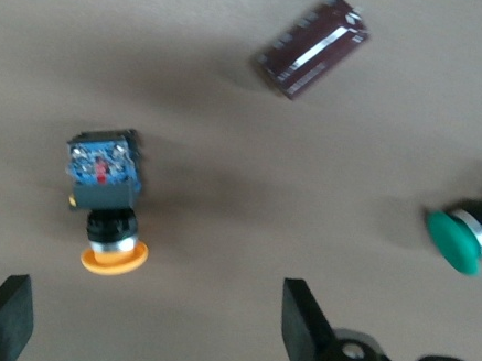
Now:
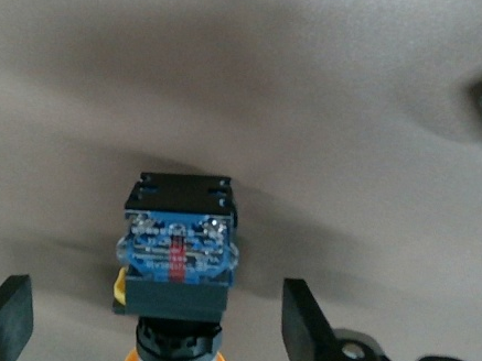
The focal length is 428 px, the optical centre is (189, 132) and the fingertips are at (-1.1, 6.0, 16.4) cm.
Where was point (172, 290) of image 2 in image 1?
[100, 190]
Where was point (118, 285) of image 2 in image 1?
[70, 195]
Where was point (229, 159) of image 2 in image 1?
[133, 118]
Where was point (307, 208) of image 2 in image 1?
[185, 143]
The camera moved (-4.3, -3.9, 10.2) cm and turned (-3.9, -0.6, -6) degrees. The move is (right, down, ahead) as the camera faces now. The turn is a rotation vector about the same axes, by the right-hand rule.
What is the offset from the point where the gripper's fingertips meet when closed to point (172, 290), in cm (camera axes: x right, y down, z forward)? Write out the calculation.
Same point in image 1: (100, 190)
Lens distortion: small
Without the rotation = (100, 190) rotated by (3.9, 0.6, 6) degrees = (101, 151)
Parallax in y = 151 - 290 = -139 px
Pixels from centre = 151 - 132 = 19 px
Depth = (focal length * move down - pixels from centre * move ahead) / parallax = (428 * (-3.9) - 19 * 10.2) / (-139) = (-1669.2 - 193.8) / (-139) = -1863 / (-139) = 13.4 cm
Right of the camera = (x - centre x) * depth / focal length = (172 - 189) * 13.4 / 428 = -0.5 cm
Down from the camera = (y - centre y) * depth / focal length = (290 - 132) * 13.4 / 428 = 4.9 cm
Offset = (right, down, depth) - fingertips = (-0.5, 4.9, 13.4) - (-1.1, 6.0, 16.4) = (0.6, -1.1, -3.0) cm
Between the fingers? maybe
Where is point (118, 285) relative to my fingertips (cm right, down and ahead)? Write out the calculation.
Same point in image 1: (70, 195)
Lens distortion: small
Without the rotation = (70, 195) rotated by (3.9, 0.6, 6) degrees = (71, 153)
Parallax in y = 153 - 285 = -132 px
Pixels from centre = 153 - 132 = 21 px
Depth = (focal length * move down - pixels from centre * move ahead) / parallax = (428 * (-3.9) - 21 * 10.2) / (-132) = (-1669.2 - 214.2) / (-132) = -1883.4 / (-132) = 14.3 cm
Right of the camera = (x - centre x) * depth / focal length = (118 - 189) * 14.3 / 428 = -2.4 cm
Down from the camera = (y - centre y) * depth / focal length = (285 - 132) * 14.3 / 428 = 5.1 cm
Offset = (right, down, depth) - fingertips = (-2.4, 5.1, 14.3) - (-1.1, 6.0, 16.4) = (-1.3, -0.9, -2.1) cm
Between the fingers? maybe
